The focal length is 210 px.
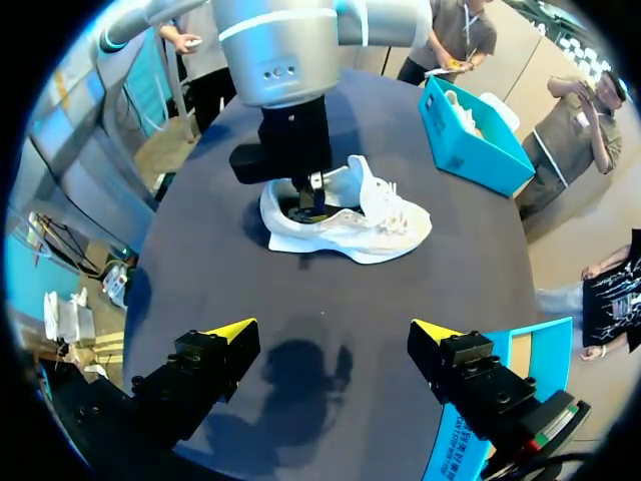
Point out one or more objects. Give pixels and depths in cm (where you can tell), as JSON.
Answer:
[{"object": "table", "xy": [422, 292], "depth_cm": 35.0}, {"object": "teal shoebox", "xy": [471, 131]}]

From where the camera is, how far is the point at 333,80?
5.17 inches

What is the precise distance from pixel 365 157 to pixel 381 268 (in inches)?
10.29

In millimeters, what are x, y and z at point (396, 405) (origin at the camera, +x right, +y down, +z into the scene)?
(103, 266, 269)

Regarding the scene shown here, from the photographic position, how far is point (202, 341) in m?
0.071

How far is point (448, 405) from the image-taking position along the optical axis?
0.258 m

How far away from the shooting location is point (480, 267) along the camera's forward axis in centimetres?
38.5

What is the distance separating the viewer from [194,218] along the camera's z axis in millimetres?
351

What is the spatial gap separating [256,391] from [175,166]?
5.970 ft

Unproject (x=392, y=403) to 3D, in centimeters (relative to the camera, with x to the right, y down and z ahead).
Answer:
(9.5, 26.0, 27.0)

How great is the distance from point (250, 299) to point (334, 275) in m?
0.142

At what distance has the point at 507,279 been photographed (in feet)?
1.258

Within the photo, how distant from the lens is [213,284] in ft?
1.024

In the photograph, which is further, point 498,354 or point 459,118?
point 459,118

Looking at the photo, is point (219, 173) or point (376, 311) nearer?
point (376, 311)

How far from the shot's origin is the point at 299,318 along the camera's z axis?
0.312 m

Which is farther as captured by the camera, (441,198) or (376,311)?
(441,198)

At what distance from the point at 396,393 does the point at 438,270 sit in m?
0.239
